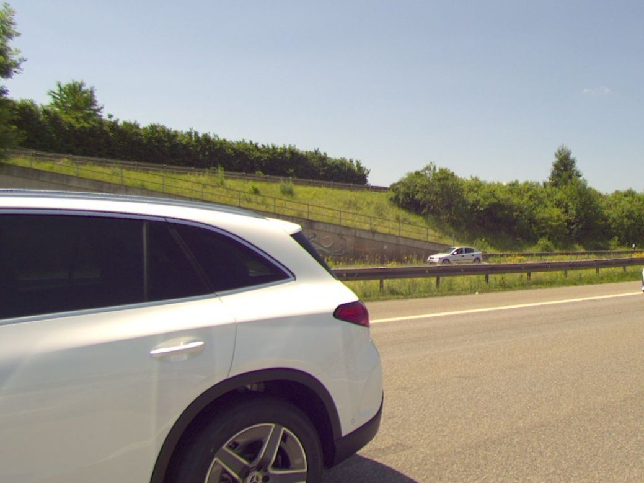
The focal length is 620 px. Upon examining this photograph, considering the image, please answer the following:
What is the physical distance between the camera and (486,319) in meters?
11.0

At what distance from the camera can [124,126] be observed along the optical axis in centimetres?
5625

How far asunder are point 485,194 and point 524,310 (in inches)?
1622

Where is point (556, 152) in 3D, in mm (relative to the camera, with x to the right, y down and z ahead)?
(25065, -9191, 62837)

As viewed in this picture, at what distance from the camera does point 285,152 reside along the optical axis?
6548 cm

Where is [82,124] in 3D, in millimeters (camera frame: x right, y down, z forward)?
(-19630, -9374, 54584)

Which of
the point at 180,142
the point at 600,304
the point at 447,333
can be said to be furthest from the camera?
the point at 180,142

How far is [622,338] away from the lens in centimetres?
855

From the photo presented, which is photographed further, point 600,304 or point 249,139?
point 249,139

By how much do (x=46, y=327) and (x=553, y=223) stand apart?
5662 centimetres

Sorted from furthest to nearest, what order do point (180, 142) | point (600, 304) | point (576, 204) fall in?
point (180, 142) > point (576, 204) > point (600, 304)

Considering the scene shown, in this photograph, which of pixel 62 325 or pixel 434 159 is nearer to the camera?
pixel 62 325

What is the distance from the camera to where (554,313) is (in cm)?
1150

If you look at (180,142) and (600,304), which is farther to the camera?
(180,142)

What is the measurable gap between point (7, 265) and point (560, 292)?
15.5 m

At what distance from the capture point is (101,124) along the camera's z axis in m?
55.0

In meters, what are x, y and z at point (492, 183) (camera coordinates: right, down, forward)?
(16.26, -5.33, 56.92)

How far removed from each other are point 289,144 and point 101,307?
6242 centimetres

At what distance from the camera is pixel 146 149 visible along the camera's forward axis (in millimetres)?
57805

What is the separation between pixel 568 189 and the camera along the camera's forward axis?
2337 inches

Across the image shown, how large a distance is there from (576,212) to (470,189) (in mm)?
11401

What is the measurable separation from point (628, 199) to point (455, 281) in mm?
52130

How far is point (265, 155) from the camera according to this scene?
6416 centimetres
